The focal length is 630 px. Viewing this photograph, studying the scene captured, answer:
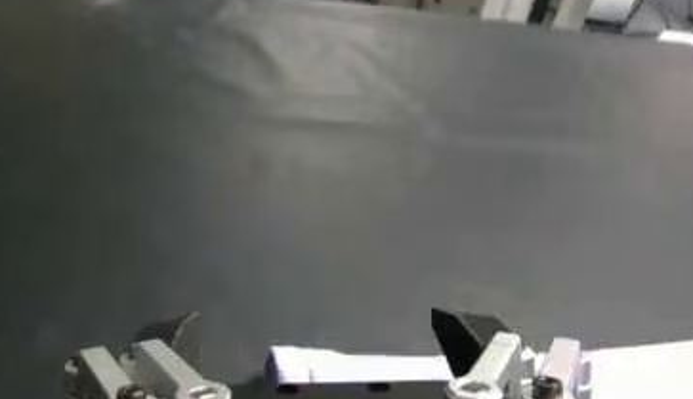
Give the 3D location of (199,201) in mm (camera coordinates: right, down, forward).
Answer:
(-79, 1, 329)

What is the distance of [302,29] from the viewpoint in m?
0.505

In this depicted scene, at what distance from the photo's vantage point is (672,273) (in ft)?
1.194

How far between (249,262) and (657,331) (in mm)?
206

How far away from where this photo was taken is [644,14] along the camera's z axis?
10.354ft

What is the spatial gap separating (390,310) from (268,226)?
3.01 inches

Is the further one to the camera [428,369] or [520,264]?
[520,264]

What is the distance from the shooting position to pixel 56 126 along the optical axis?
351 mm

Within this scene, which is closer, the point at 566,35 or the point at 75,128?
the point at 75,128

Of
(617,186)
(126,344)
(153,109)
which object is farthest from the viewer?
(617,186)

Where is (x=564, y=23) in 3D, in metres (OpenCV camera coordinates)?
(0.551, -0.449, 1.629)

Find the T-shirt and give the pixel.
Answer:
(361,369)

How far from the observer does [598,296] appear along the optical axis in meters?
0.336

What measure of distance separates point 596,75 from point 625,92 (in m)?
0.029

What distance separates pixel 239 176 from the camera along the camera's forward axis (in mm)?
350

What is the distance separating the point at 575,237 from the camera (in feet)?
1.214

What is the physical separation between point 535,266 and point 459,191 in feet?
0.209

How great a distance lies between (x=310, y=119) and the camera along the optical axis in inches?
16.07
